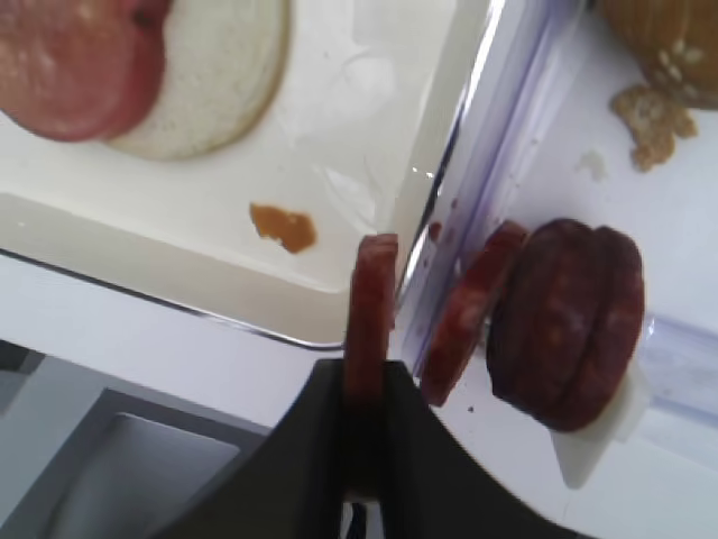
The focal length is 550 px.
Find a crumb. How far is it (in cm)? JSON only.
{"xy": [652, 115], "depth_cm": 17.1}
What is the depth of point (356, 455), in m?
0.100
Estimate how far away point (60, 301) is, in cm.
22.6
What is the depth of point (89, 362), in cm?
23.6
